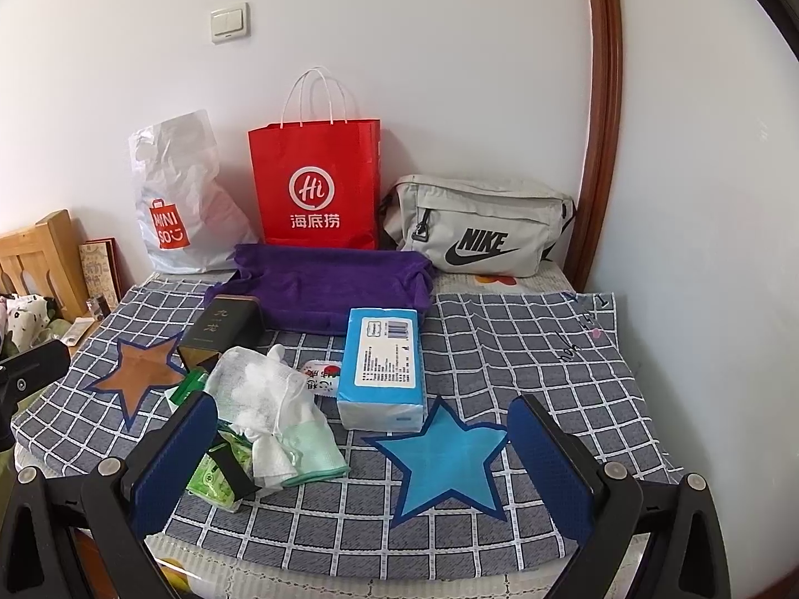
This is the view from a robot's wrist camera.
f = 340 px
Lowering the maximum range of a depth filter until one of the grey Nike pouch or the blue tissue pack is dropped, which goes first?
The grey Nike pouch

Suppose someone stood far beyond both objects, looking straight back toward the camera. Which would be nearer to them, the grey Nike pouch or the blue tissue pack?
The grey Nike pouch

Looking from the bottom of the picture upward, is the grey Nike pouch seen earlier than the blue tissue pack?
No

